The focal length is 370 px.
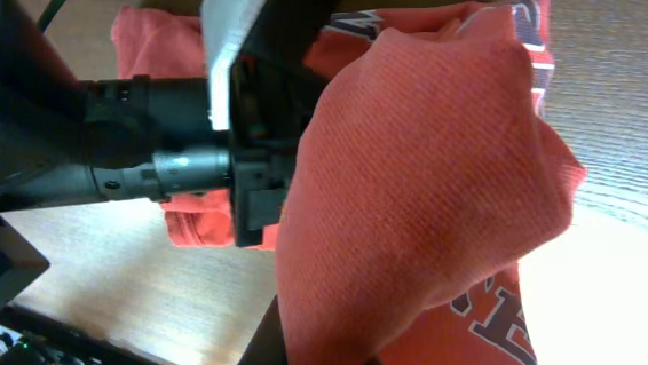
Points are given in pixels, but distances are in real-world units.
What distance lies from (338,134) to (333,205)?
14mm

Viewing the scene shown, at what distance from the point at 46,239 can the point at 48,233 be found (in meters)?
0.014

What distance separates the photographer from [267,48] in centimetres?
13.2

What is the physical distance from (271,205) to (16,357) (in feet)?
1.876

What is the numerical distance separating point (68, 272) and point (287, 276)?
20.05 inches

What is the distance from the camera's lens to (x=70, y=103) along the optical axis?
0.119 meters

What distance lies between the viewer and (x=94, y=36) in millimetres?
285

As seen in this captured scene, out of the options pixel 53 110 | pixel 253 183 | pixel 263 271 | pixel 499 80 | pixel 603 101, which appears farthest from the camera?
pixel 263 271

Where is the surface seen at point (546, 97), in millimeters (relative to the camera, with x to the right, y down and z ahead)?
(121, -46, 204)

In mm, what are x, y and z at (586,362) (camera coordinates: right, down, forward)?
(183, 125, 267)

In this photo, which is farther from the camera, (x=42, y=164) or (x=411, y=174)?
(x=42, y=164)

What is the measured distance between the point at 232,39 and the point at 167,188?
76 mm

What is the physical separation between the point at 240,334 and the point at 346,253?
366mm

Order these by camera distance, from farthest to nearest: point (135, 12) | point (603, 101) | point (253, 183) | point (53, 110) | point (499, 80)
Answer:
point (135, 12)
point (603, 101)
point (253, 183)
point (53, 110)
point (499, 80)

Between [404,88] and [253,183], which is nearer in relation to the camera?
[404,88]

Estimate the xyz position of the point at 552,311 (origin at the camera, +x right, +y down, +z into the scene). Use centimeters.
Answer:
(15.5, 8.8, 25.9)

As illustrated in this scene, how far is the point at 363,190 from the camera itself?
0.068m

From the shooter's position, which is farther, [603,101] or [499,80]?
[603,101]

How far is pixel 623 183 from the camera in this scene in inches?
8.30

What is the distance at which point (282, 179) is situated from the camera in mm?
154

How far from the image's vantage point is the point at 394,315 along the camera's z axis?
0.222ft

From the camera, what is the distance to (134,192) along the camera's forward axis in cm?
16.1

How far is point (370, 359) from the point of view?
6.2cm
